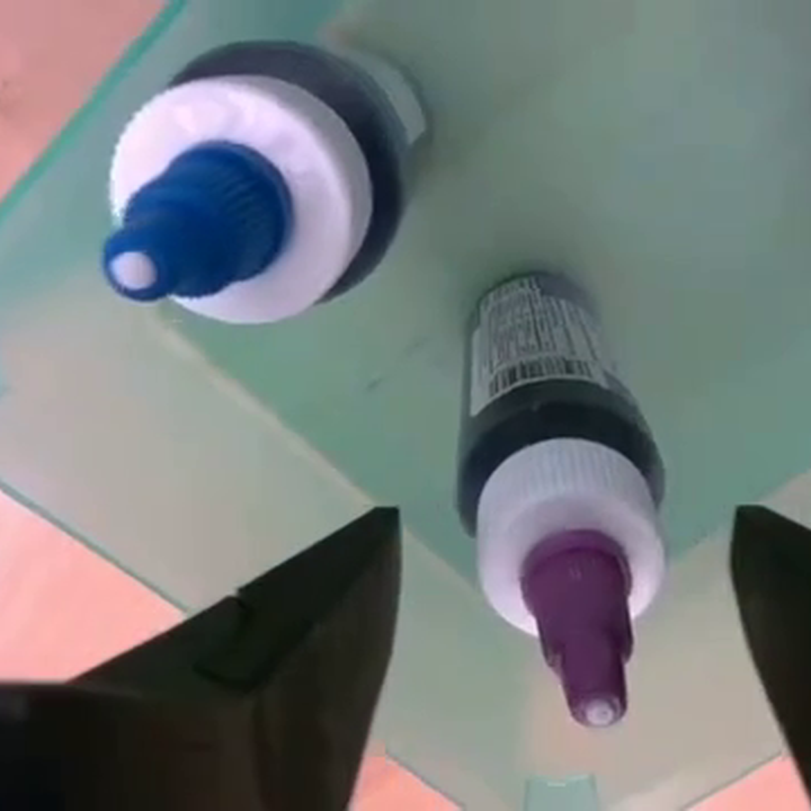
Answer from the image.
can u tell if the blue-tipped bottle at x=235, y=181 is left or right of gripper Left
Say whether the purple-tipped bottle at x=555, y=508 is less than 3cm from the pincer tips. Yes
